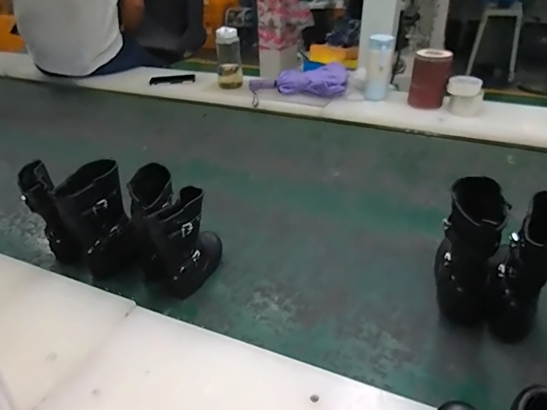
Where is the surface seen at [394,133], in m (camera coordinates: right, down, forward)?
(0.346, -0.204, 1.188)

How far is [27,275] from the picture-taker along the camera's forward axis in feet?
2.170

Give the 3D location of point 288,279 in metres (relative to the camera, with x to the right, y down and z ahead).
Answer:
(0.025, 0.126, 0.696)

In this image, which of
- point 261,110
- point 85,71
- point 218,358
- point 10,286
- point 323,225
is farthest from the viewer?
point 85,71

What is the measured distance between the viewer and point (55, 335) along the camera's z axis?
0.548m

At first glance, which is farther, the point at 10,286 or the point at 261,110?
the point at 261,110

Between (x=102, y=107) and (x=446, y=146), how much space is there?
105.2 centimetres

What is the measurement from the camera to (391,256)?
73.0 cm

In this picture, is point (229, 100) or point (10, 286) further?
point (229, 100)

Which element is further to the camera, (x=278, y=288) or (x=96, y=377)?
(x=278, y=288)

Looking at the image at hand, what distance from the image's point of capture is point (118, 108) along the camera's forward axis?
4.351 ft

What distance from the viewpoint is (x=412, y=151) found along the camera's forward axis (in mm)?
1109

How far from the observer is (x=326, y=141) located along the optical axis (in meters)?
1.162

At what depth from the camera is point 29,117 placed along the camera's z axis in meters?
1.281

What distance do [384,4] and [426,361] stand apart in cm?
111.1

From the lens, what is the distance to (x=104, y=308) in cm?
59.0

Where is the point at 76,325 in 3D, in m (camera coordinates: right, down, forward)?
(-0.269, 0.164, 0.564)

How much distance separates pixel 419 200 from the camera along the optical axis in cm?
88.8

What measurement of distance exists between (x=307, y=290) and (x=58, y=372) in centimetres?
36.6

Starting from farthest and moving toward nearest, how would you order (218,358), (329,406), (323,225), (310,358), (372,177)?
(372,177) → (323,225) → (310,358) → (218,358) → (329,406)

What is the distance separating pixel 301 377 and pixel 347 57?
1.279 m

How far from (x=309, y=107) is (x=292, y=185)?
436mm

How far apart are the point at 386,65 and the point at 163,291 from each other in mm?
960
